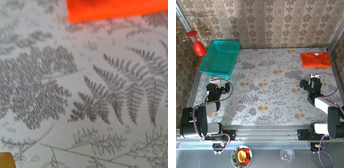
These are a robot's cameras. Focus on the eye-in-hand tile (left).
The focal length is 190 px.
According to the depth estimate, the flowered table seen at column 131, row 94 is 19.3 centimetres from the camera.
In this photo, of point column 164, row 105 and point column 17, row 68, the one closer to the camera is point column 164, row 105.
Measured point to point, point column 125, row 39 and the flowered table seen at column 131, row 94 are 7.9 centimetres apart.
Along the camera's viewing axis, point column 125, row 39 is 23.6 centimetres out.
